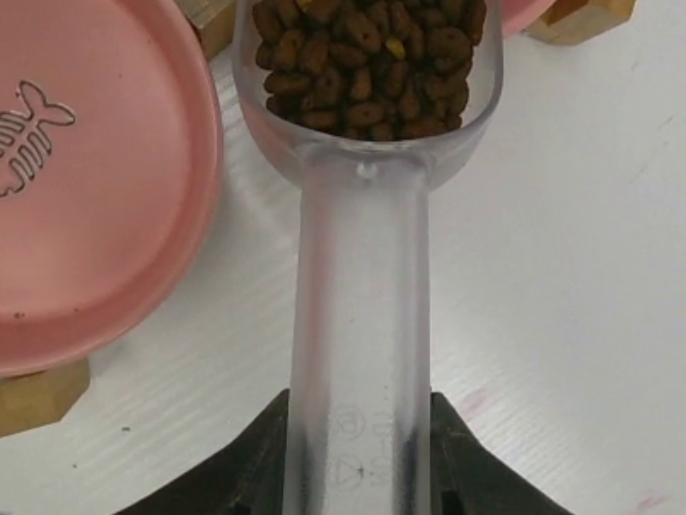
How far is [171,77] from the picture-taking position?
0.207 metres

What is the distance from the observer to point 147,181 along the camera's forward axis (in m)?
0.212

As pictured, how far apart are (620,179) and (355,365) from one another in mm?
187

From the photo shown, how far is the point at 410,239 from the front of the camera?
5.18 inches

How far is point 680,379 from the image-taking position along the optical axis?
27.4cm

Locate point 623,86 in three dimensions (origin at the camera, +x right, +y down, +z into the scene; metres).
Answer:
(0.110, -0.067, 0.260)

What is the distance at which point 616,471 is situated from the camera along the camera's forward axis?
0.897 ft

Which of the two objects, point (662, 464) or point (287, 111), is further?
point (662, 464)

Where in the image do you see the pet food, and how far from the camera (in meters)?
[364,17], 0.145 meters

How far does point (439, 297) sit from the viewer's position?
0.256 meters

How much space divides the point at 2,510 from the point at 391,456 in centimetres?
19.2

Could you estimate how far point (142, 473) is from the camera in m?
0.246

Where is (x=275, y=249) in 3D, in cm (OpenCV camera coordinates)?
(-2.4, -0.2, 24.6)

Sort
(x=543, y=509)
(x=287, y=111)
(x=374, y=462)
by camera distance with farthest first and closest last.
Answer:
(x=287, y=111) → (x=374, y=462) → (x=543, y=509)

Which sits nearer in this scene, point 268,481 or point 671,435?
point 268,481

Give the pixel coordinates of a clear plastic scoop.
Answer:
(357, 401)

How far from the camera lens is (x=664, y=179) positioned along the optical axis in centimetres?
26.6

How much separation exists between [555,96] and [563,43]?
0.062 ft

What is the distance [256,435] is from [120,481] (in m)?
0.156
